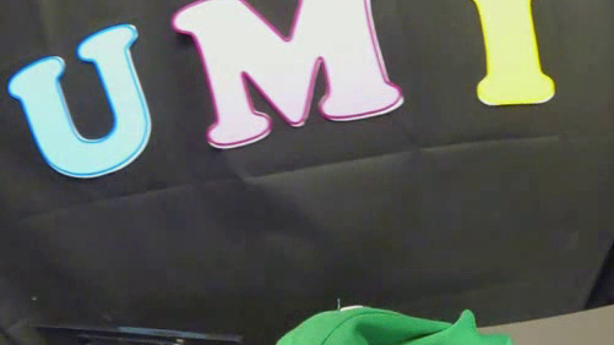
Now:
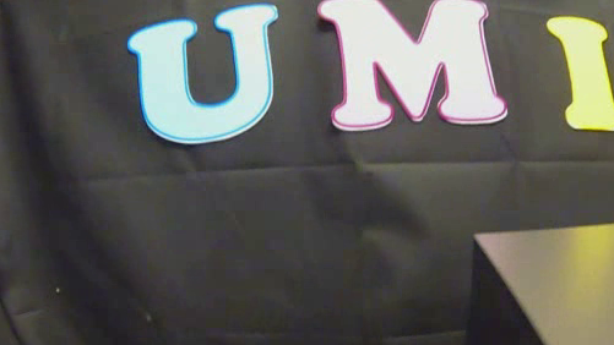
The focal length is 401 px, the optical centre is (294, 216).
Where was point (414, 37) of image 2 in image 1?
[285, 33]
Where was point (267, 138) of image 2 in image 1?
[160, 160]
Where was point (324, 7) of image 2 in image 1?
[179, 19]
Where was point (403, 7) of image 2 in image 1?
out of view
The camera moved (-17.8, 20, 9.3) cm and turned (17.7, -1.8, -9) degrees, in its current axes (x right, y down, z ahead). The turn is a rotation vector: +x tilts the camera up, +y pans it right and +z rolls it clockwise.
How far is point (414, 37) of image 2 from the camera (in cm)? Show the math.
Same point in image 1: (285, 33)
Lens distortion: too large to triangulate
Depth: about 62.5 cm
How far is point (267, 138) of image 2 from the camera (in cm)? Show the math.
Same point in image 1: (160, 160)
Lens distortion: too large to triangulate
Depth: about 67.4 cm
